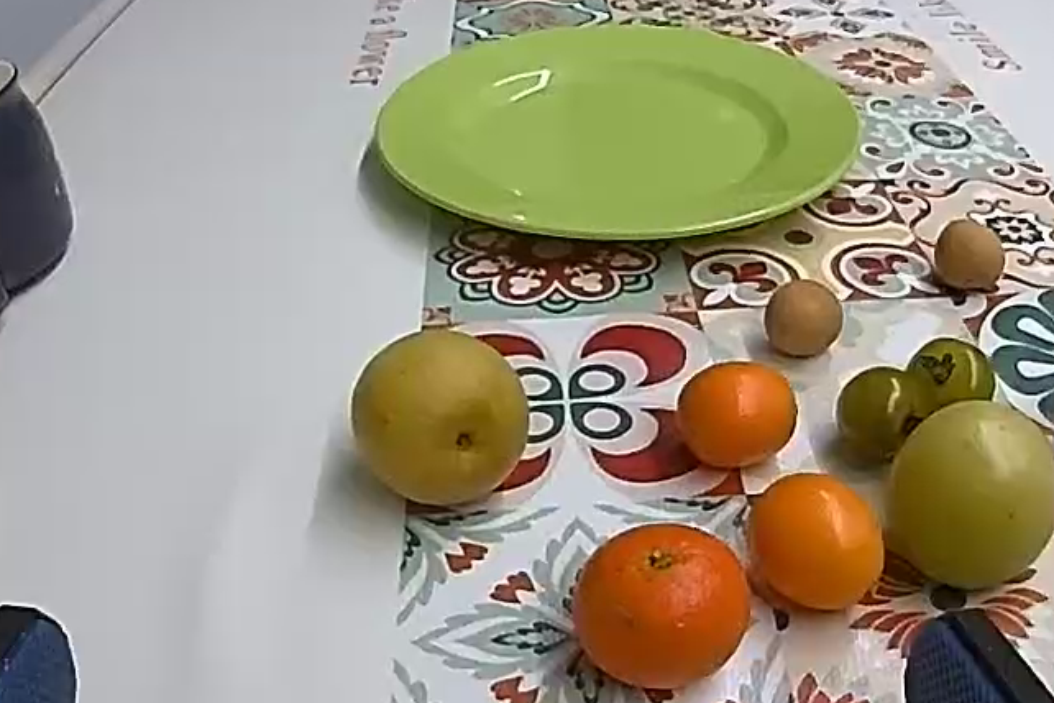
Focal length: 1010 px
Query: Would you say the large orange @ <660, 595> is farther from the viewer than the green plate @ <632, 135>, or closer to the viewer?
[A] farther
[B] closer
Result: B
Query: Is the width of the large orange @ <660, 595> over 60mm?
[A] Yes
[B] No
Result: B
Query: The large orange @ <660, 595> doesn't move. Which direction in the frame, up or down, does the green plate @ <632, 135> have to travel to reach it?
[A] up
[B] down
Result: B
